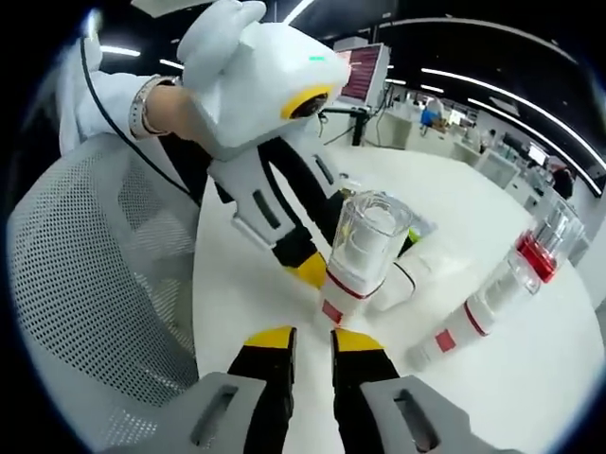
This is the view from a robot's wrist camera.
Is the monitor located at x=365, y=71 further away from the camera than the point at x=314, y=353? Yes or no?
yes
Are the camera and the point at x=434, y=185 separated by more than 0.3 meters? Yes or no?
yes
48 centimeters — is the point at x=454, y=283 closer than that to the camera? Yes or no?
yes
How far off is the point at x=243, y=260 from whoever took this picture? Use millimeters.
The range from the camera to the point at x=243, y=260 is 210 millimeters.
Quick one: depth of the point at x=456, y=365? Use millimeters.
Seen from the camera, the point at x=456, y=365 lies at a depth of 128 millimeters.
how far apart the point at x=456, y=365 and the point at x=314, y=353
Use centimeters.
From the point at x=456, y=365 to the point at x=314, y=353 it is 14.3 centimeters.
